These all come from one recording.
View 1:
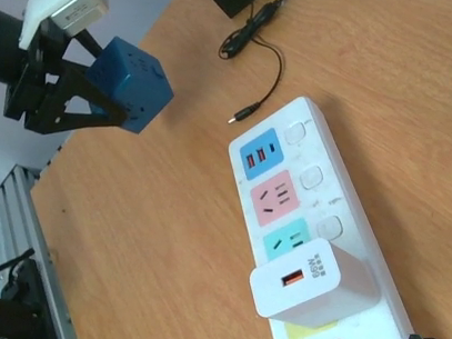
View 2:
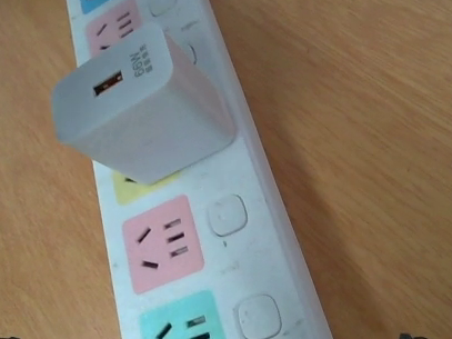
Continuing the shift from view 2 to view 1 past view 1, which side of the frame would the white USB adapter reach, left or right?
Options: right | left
right
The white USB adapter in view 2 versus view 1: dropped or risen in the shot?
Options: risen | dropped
risen
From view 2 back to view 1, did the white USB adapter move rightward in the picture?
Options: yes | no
yes
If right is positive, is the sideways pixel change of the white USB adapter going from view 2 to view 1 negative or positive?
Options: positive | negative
positive
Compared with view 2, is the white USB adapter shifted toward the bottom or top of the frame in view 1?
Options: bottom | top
bottom
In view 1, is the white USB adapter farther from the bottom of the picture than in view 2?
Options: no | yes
no
